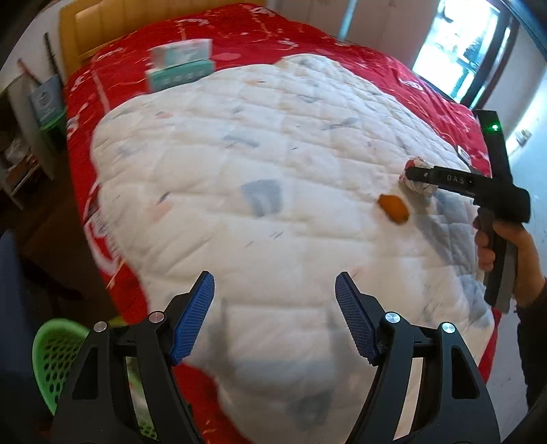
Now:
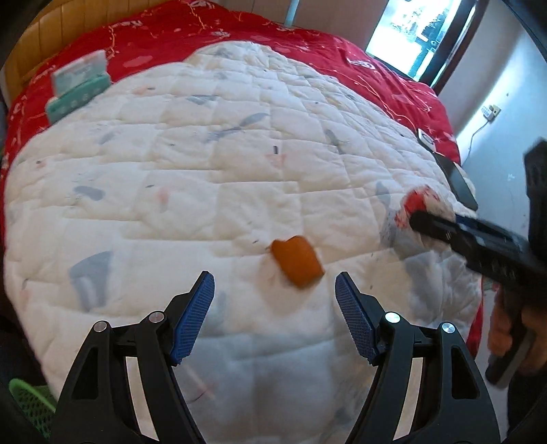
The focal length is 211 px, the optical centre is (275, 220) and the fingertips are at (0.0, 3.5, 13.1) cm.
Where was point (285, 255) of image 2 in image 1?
[387, 203]
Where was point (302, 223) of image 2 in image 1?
[391, 190]
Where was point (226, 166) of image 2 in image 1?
[341, 148]
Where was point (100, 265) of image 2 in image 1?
[270, 187]
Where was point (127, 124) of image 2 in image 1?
[250, 104]
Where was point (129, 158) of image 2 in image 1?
[266, 128]
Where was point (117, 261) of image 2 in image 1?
[284, 186]
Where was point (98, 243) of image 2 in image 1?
[262, 174]
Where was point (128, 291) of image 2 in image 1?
[296, 207]
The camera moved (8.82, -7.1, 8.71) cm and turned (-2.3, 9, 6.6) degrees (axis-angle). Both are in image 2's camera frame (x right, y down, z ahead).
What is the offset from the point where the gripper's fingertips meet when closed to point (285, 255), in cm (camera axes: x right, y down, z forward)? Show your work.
Match in image 1: (387, 203)
Lens distortion: too large to triangulate
Estimated depth ~ 16.0 cm
Right of the camera = (x - centre x) * depth / focal length = (285 - 275) * 16.0 / 211 = 0.8 cm
Down from the camera = (y - centre y) * depth / focal length = (255 - 220) * 16.0 / 211 = 2.7 cm
Offset = (right, down, depth) - fingertips = (0.8, 2.7, 16.0) - (0.0, 3.5, 13.1) = (0.8, -0.8, 2.9) cm
Would closing now pinch that exact spot? no
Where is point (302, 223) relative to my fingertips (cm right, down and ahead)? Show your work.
Match in image 1: (391, 190)
Lens distortion: too large to triangulate
Estimated depth ~ 19.1 cm
Right of the camera = (x - centre x) * depth / focal length = (302 - 275) * 19.1 / 211 = 2.4 cm
Down from the camera = (y - centre y) * depth / focal length = (223 - 220) * 19.1 / 211 = 0.3 cm
Offset = (right, down, depth) - fingertips = (2.4, 0.3, 19.1) - (0.0, 3.5, 13.1) = (2.4, -3.2, 6.0) cm
Would closing now pinch that exact spot? no
